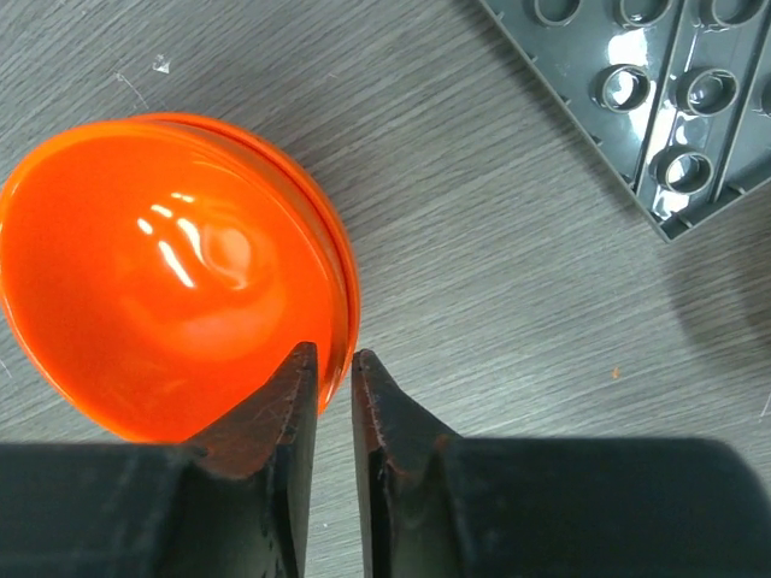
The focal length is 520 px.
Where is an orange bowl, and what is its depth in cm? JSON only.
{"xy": [174, 265], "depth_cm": 17.4}
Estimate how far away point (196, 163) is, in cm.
15.0
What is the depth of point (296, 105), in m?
0.194
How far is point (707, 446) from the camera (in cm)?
3.5
